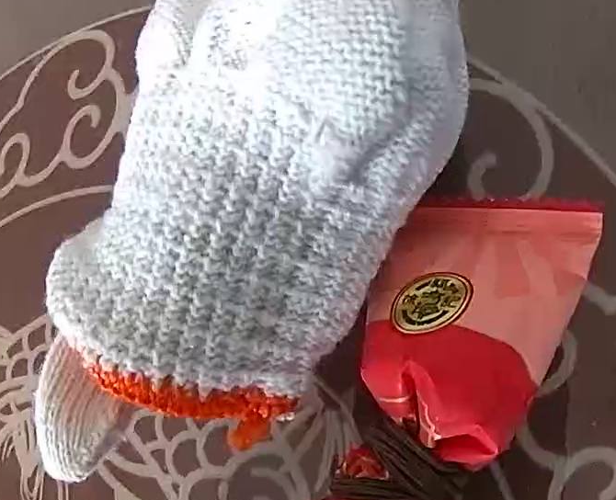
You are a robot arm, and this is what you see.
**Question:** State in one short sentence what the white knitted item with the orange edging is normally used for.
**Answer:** It is normally worn to protect a hand.

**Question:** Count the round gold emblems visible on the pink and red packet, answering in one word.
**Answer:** One

**Question:** Find the distance between the point seen at (278, 187) and the camera. Report lengths in cm.
**Answer:** 8.6

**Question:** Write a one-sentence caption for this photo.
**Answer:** A white knitted glove with an orange trim lies beside a shiny red and pink packet on a dark patterned surface.

